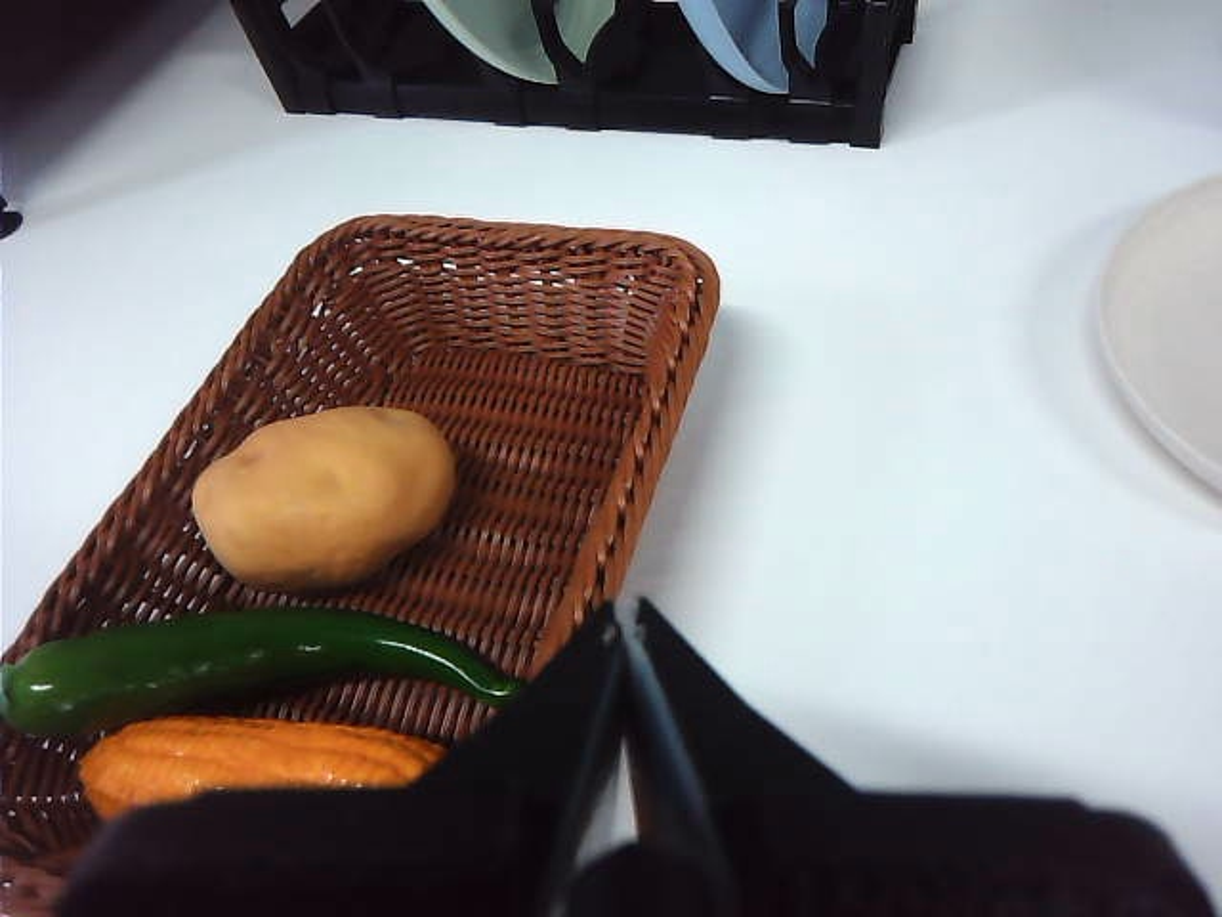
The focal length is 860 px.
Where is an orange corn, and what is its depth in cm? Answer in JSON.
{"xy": [251, 759], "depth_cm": 25.0}
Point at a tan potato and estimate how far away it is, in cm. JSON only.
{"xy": [325, 495], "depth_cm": 29.7}
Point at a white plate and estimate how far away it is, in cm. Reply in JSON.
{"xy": [1167, 323], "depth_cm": 36.5}
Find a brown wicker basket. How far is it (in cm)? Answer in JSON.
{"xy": [573, 363], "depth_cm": 39.6}
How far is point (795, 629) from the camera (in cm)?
31.7
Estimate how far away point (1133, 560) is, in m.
0.311
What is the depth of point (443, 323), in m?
0.410
